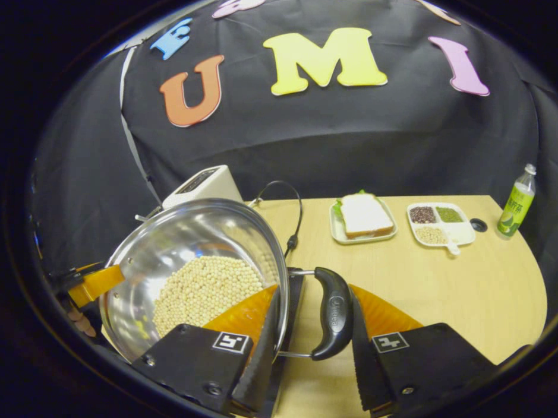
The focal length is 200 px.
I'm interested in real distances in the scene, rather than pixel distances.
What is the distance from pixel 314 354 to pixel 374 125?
62.9 cm

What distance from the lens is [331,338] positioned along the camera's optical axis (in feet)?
0.261

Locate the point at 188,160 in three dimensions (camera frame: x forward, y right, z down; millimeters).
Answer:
(693, -372, -222)

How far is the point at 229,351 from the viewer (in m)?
0.055

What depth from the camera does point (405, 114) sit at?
0.426 metres

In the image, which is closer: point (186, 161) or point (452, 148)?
point (452, 148)

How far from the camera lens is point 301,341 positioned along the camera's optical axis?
0.231 m

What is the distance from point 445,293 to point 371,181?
0.486 m

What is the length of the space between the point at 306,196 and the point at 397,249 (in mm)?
431

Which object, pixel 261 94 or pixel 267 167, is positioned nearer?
pixel 261 94

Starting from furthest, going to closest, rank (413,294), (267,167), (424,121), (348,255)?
(267,167), (424,121), (348,255), (413,294)

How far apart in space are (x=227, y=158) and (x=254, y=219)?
570 millimetres

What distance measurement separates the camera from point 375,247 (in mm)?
356

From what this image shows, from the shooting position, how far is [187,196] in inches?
16.36

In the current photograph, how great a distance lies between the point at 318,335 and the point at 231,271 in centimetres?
17.8

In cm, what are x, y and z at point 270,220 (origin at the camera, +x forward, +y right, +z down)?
(53.6, -2.4, 3.7)

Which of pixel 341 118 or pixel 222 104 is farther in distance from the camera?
pixel 222 104

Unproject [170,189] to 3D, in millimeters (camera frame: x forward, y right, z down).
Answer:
(755, -491, -99)

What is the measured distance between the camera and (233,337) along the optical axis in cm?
6.6

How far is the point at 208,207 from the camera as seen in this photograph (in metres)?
0.239

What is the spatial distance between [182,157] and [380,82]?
0.765 metres

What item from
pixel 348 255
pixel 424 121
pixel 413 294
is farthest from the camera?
pixel 424 121

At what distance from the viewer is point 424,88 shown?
1.121 feet
